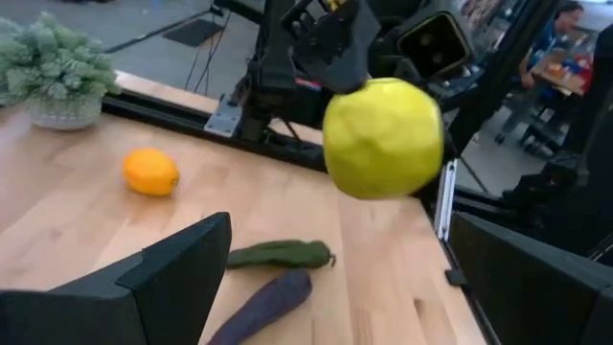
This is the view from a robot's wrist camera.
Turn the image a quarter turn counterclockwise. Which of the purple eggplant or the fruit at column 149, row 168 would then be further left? The fruit.
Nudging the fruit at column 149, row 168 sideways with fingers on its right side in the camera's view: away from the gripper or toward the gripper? Away from the gripper.
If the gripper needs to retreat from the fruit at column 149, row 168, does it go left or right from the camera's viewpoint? Right.
